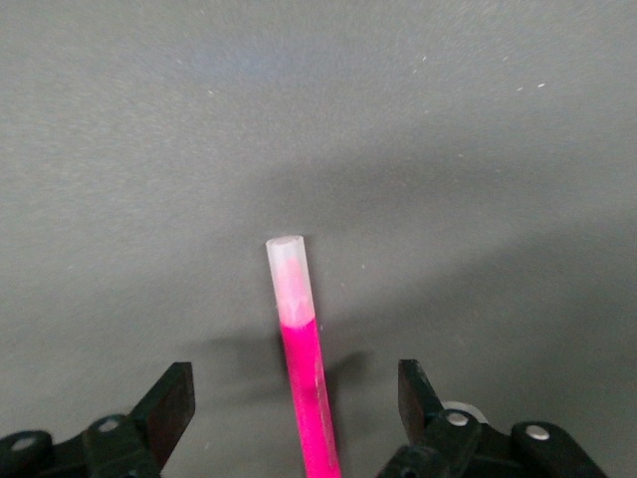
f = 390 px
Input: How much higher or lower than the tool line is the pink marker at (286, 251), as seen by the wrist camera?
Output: Up by 5.9 cm
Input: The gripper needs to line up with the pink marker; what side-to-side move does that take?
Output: Left by 0.4 cm
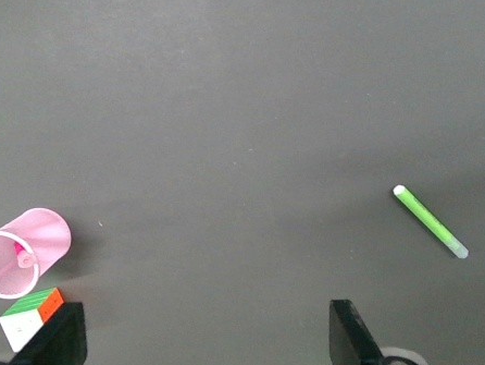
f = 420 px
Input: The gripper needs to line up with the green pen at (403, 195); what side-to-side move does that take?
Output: Right by 22.5 cm
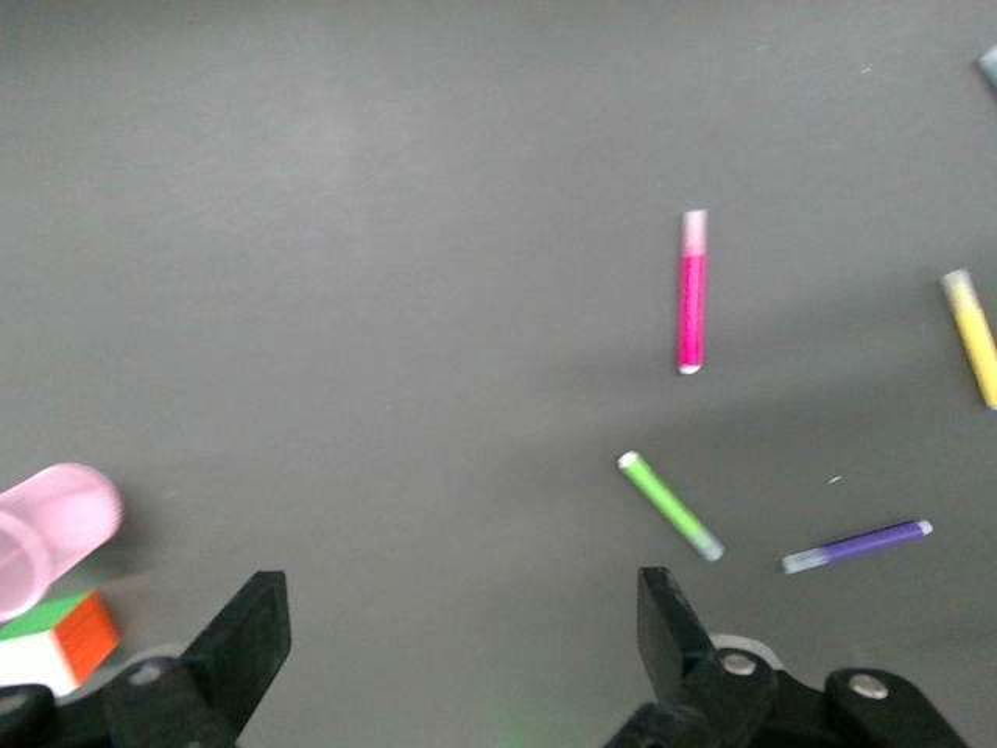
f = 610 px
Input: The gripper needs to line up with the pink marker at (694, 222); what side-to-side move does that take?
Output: Right by 16.3 cm
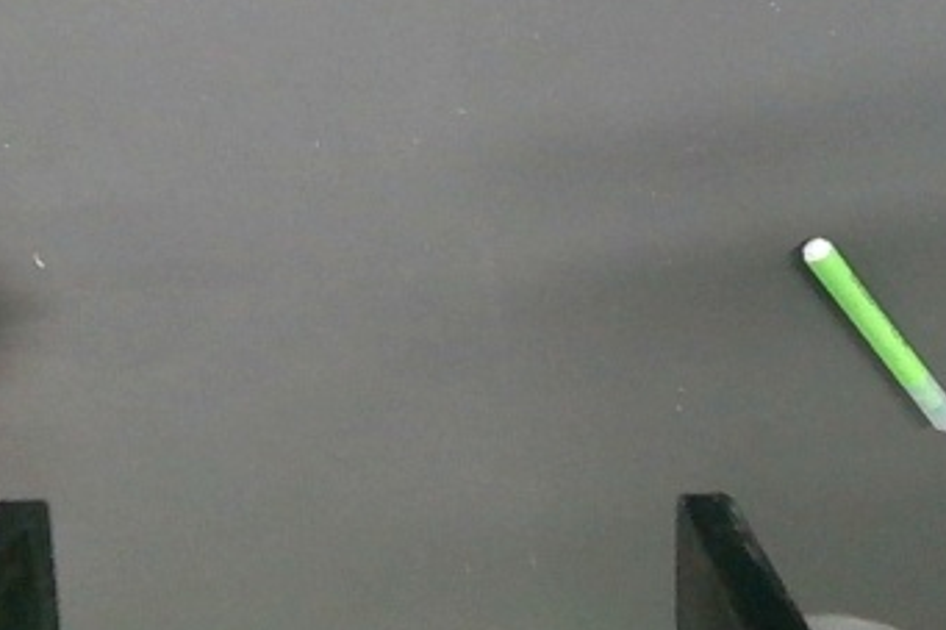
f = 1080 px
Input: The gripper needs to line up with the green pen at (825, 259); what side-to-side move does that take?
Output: Right by 20.9 cm
